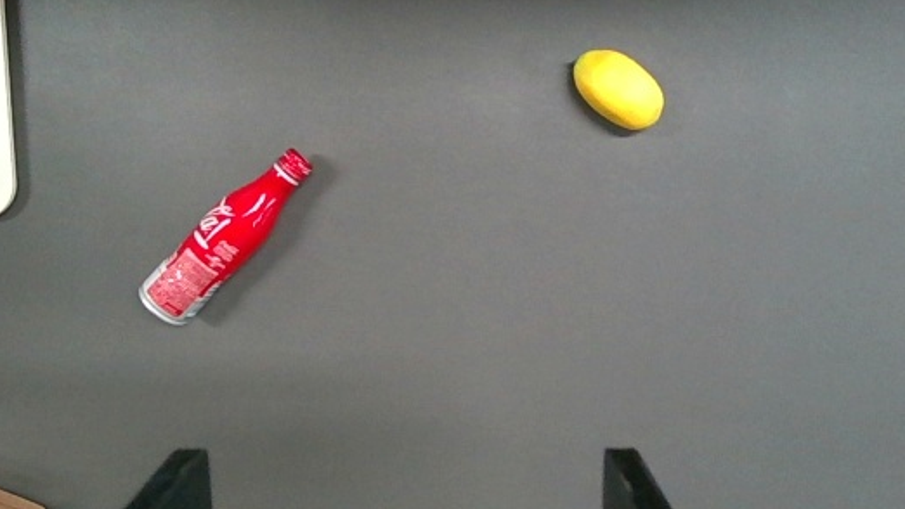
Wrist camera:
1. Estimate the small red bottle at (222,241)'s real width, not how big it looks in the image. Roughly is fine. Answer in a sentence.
I'd put it at 49 mm.
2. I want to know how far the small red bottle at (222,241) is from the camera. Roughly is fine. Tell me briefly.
547 mm.
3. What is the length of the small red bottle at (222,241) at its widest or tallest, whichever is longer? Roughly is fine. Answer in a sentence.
I make the small red bottle at (222,241) about 181 mm.
